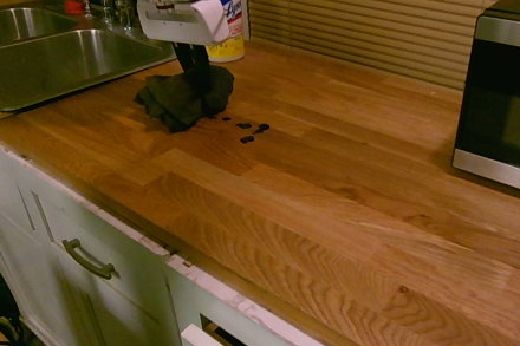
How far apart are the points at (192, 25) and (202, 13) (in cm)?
4.7
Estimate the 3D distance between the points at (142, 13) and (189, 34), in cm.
12.3
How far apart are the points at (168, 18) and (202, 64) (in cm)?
9.5
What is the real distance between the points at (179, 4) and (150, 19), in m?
0.118
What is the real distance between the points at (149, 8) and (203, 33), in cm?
13.6
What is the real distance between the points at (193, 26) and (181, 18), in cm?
3.1
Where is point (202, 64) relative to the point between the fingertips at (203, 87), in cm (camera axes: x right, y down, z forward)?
0.8, -3.6, -4.2
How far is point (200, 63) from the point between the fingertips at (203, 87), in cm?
6.1
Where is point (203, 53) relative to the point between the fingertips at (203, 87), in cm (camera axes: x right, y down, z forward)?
1.1, -5.4, -4.9
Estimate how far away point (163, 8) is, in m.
0.765
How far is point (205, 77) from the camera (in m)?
0.846
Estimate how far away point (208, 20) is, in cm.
73.1
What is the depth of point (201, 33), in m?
0.758
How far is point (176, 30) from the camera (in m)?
0.795
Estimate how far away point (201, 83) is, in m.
0.848
